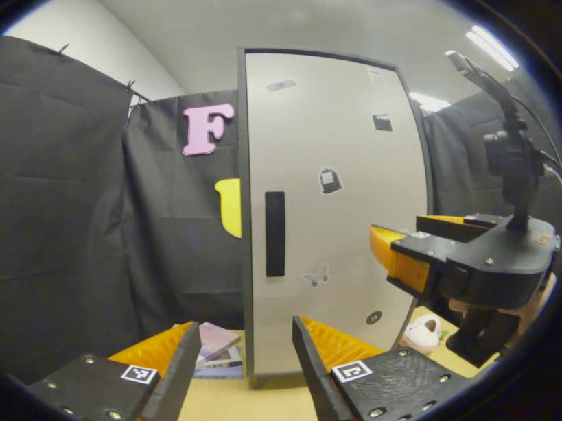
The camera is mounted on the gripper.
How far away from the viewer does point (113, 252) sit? 0.801 metres
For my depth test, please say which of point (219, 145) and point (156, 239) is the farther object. point (219, 145)
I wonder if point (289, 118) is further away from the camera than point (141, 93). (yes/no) no
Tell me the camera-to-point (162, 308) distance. 0.902 metres
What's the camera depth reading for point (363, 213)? 0.390 metres
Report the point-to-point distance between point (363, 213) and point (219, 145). 0.916 metres
